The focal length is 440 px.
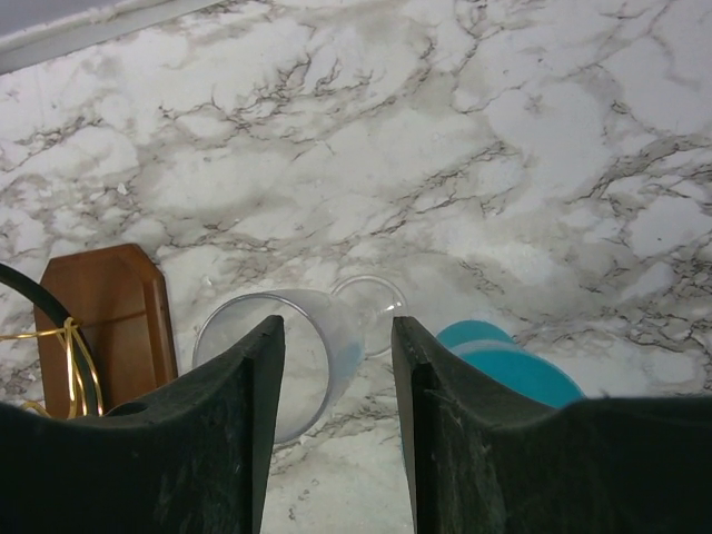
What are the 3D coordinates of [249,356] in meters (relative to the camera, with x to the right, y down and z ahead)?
(-0.026, 0.021, 0.104)

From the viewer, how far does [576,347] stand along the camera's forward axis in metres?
0.328

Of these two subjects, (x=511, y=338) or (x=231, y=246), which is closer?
(x=511, y=338)

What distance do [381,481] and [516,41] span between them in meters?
0.368

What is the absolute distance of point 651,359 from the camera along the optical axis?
1.044ft

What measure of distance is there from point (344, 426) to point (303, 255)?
5.77 inches

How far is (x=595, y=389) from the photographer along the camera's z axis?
0.325 m

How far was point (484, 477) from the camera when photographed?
5.7 centimetres

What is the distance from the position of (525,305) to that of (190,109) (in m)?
0.335

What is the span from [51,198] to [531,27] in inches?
18.04

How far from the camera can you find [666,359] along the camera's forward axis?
316mm

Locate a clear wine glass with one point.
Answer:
(324, 335)

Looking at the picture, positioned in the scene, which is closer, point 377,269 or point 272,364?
point 272,364

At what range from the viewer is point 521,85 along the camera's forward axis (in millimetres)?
340

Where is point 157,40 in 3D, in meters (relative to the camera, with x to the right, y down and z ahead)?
(-0.187, -0.213, 0.404)

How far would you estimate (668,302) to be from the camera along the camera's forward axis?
31.7 cm

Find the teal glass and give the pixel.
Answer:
[523, 373]

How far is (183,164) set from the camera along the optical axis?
395 mm

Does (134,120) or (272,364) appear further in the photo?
(134,120)
